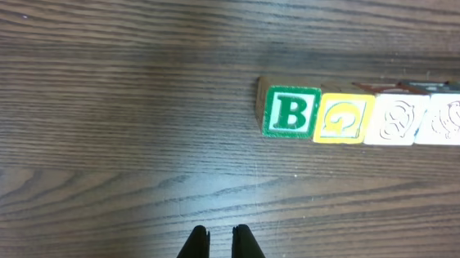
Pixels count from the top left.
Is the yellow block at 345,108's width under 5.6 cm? Yes
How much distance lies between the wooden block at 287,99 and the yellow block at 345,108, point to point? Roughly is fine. Approx. 3 cm
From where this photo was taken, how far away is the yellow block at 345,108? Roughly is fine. Approx. 15 cm
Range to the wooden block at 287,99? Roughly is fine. Approx. 14 cm
